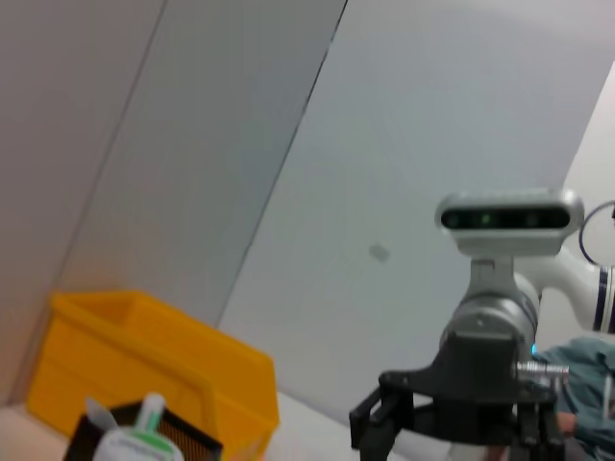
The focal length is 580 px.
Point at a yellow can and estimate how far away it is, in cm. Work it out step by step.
Pixel: (144, 355)
Edge pixels: (38, 354), (276, 390)
Size in the image = √((276 − 38)² + (390 − 354)²) = 241 px
Real size ≈ 23.4 cm
Depth = focal length × real size / size in the image = 580 × 23.4 / 241 = 56.3 cm
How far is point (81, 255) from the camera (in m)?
0.571
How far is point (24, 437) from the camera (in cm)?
51.7
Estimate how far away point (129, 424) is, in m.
0.423
